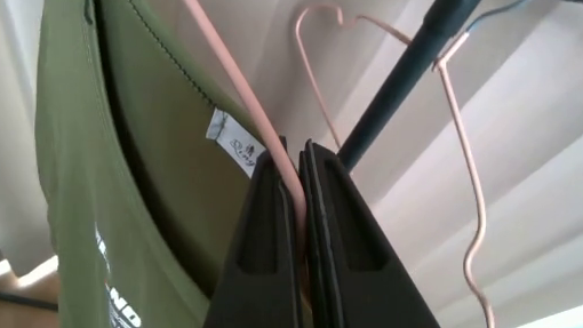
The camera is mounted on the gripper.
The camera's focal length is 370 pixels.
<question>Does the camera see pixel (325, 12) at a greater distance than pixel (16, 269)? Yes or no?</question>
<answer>No</answer>
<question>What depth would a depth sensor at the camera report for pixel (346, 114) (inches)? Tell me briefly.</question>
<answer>Close to 20.7 inches.</answer>
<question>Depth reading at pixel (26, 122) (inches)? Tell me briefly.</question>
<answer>Close to 22.3 inches.</answer>
